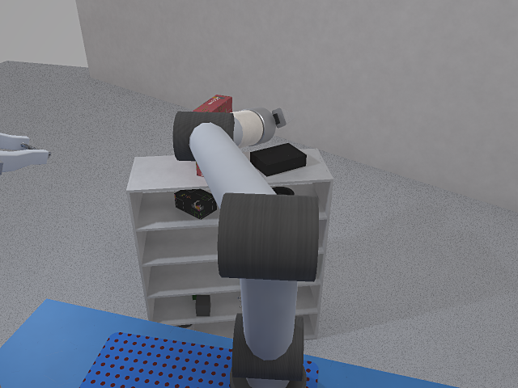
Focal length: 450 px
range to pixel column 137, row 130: 380 cm
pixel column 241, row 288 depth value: 51 cm
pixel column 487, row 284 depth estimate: 221 cm
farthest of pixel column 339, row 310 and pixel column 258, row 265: pixel column 339, row 310
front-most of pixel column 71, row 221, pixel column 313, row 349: pixel column 313, row 349
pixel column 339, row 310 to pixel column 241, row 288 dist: 165 cm
